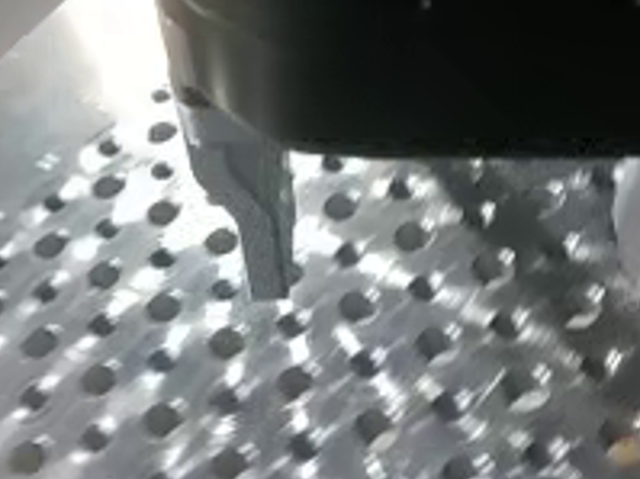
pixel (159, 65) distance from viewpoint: 271 millimeters.
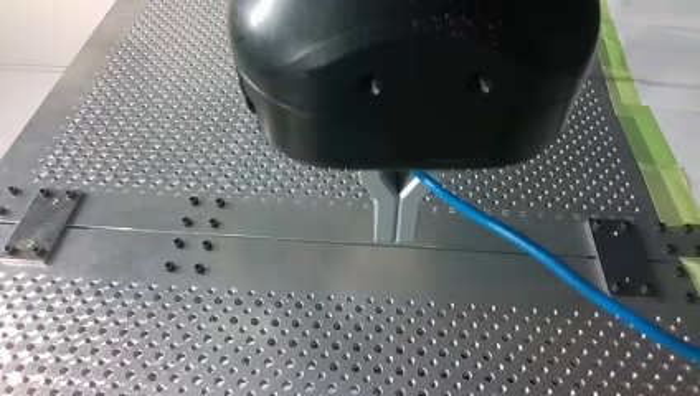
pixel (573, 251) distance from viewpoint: 540 millimeters.
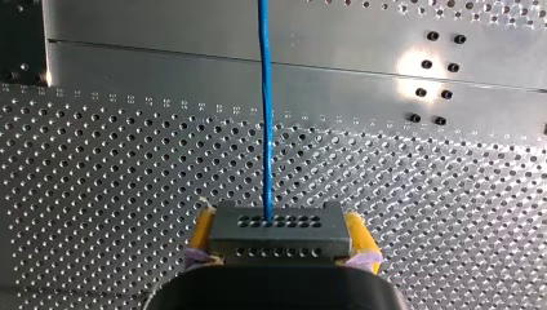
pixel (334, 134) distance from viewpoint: 456 millimeters.
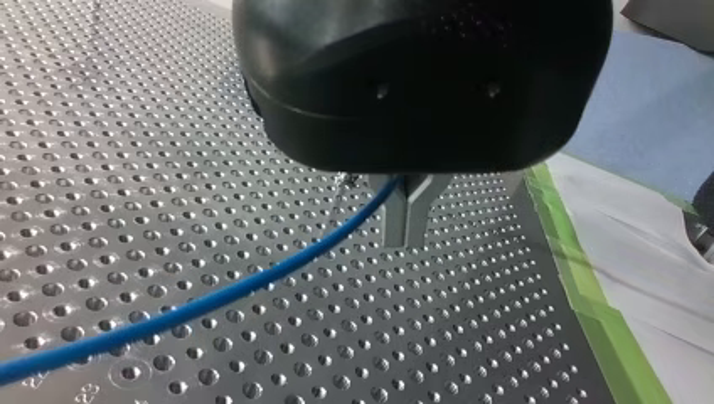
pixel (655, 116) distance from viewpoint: 1016 millimeters.
